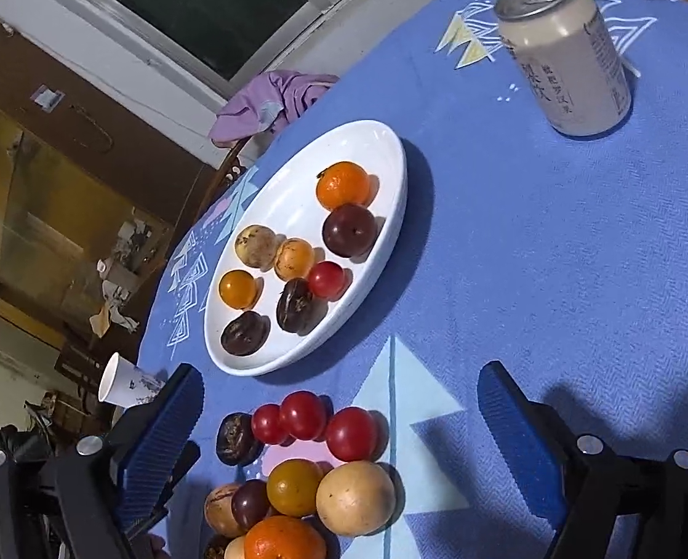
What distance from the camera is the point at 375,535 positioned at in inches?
6.85

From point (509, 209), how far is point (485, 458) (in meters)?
0.146

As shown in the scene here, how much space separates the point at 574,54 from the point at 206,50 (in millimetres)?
1566

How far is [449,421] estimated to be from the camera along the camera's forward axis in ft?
0.599

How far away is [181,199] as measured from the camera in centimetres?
135.0

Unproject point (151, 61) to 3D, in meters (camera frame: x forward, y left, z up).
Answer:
(1.165, 0.759, 0.845)

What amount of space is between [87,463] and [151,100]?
1.606 meters

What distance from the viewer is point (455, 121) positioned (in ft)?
0.959

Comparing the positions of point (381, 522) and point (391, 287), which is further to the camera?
point (391, 287)

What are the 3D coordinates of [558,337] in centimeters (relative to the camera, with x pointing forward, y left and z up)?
(16.0, -10.3, -2.9)

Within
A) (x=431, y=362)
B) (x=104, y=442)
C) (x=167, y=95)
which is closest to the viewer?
(x=104, y=442)

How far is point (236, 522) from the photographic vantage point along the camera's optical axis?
223 millimetres

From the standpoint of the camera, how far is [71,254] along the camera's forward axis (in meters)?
1.483

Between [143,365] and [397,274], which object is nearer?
[397,274]

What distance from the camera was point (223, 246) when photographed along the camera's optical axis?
1.798ft

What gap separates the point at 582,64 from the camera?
14.6 centimetres

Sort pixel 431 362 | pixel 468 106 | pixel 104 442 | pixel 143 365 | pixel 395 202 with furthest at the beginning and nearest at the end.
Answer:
1. pixel 143 365
2. pixel 468 106
3. pixel 395 202
4. pixel 431 362
5. pixel 104 442

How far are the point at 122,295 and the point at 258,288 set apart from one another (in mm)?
1315

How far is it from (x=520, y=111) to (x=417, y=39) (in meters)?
0.255

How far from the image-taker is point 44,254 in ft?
4.677

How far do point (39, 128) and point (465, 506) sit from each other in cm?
146.0

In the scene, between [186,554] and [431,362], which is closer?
[431,362]

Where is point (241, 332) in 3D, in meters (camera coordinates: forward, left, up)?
(0.314, 0.087, -0.045)
